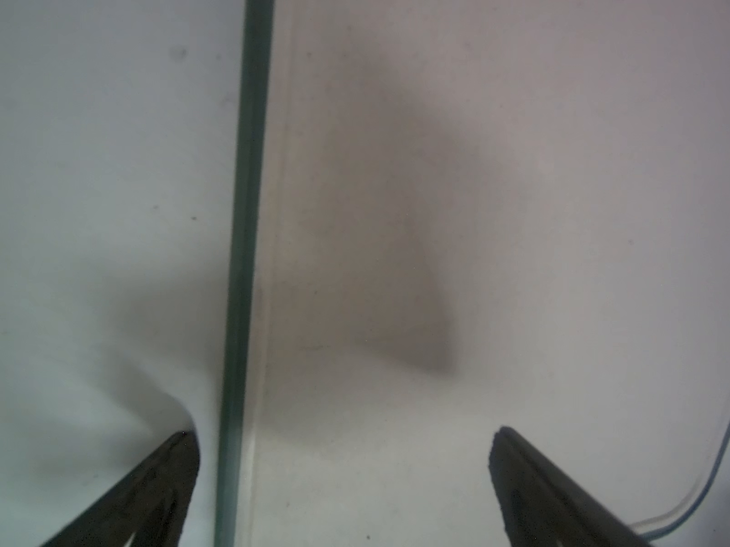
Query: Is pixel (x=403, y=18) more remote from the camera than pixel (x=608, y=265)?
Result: No
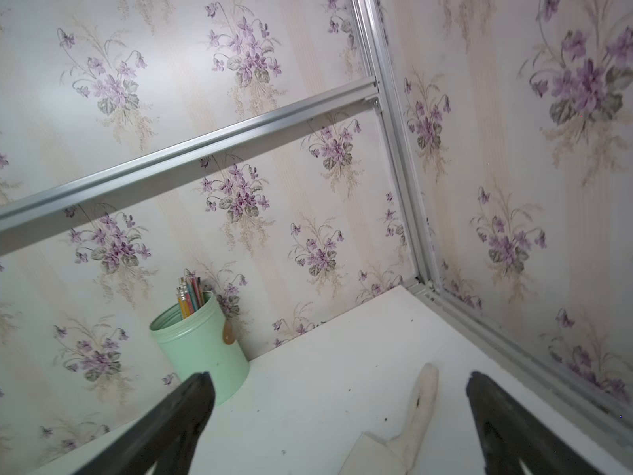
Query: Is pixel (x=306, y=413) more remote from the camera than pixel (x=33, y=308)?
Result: No
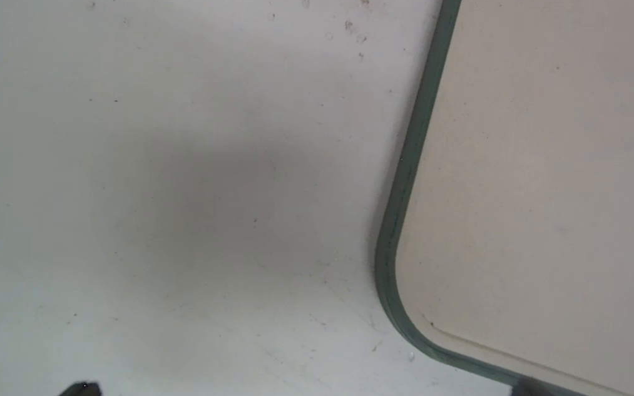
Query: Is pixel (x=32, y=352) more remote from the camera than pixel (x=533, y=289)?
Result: No
